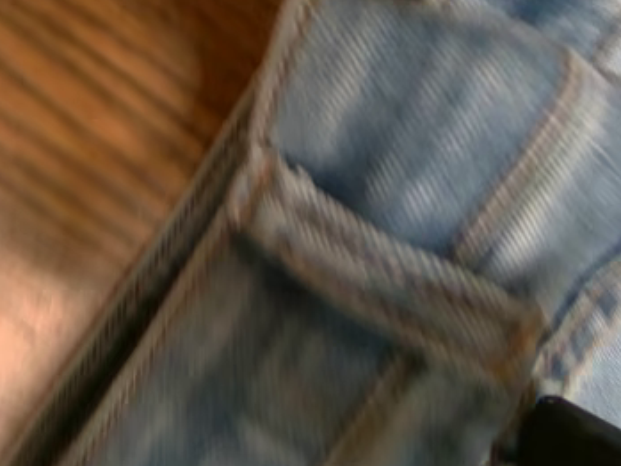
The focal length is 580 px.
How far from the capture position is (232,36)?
109 millimetres

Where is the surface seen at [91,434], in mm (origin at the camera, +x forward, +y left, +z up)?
(126, 49, -45)

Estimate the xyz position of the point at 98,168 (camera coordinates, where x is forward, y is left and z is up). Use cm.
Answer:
(11.2, 4.3, 1.3)

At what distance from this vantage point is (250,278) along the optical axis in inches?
4.66

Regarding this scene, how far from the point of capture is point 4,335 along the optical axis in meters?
0.119

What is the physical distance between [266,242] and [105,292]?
0.121 ft

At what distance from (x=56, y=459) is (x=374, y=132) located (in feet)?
0.330

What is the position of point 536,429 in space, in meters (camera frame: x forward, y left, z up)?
(0.097, -0.036, -0.031)

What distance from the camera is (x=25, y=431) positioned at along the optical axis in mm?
127

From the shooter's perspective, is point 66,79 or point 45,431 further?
point 45,431

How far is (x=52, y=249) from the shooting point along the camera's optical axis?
0.115 metres

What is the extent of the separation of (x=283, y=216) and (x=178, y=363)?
40mm

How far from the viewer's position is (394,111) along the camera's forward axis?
11.0 cm

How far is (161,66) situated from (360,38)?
0.126 ft

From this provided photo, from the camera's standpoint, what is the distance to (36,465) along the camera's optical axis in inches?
5.02

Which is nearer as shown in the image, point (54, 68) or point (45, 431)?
point (54, 68)

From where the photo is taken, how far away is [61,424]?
12.6 cm

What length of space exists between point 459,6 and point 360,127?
0.031 metres

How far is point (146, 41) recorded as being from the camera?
107 millimetres

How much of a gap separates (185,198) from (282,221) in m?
0.021
